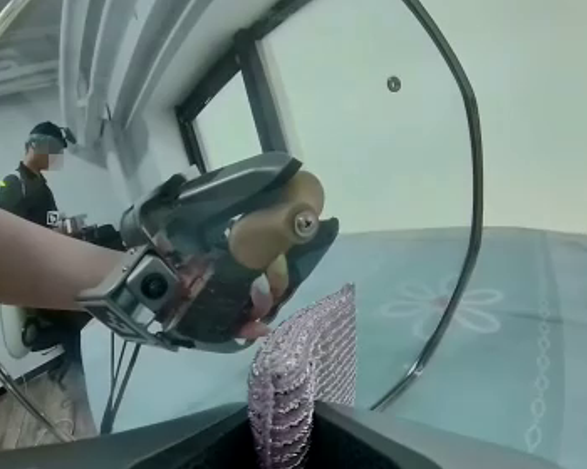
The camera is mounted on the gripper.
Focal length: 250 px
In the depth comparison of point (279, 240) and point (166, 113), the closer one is point (279, 240).
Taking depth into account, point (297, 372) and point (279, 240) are 77 mm apart.
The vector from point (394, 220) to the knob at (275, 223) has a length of 1019 mm.
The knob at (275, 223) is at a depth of 133 mm.
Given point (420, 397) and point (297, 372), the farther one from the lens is point (420, 397).
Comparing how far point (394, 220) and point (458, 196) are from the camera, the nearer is point (458, 196).
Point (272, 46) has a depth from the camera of 1191 mm.
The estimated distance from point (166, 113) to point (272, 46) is 1086 mm.
